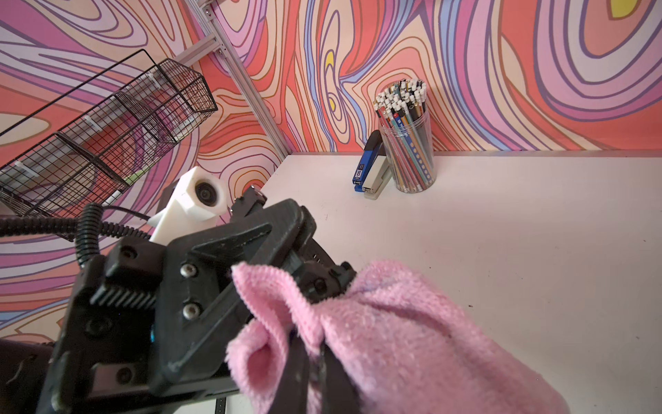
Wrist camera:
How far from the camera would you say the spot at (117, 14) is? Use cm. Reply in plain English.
The spot at (117, 14) has a depth from the camera of 49.9 cm.
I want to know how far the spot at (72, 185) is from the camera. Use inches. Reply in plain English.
Measured from the camera, the spot at (72, 185) is 18.2 in away.
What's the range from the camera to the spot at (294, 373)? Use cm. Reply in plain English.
The spot at (294, 373) has a depth from the camera of 6.5 cm.
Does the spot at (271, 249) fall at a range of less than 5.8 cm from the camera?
no
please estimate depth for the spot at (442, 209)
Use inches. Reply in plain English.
The spot at (442, 209) is at a depth of 17.1 in.
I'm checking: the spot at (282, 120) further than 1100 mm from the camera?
no
